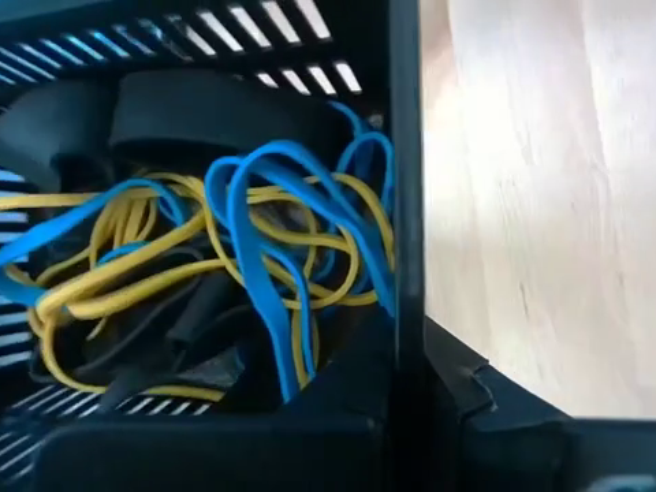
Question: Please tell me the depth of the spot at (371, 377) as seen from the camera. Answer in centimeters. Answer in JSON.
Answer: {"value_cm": 6.8}

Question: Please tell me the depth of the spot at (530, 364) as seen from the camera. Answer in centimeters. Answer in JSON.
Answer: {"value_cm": 32.0}

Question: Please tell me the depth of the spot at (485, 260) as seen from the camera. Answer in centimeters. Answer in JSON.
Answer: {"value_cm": 33.7}

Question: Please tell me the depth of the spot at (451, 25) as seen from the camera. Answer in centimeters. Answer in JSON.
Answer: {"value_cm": 35.1}

